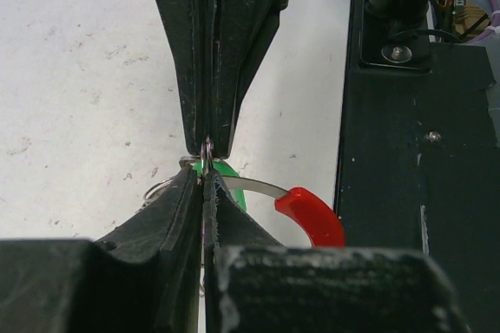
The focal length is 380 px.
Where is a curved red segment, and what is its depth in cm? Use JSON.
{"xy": [299, 205], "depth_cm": 16.3}
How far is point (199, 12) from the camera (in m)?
0.134
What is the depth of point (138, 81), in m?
0.416
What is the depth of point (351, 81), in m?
0.384
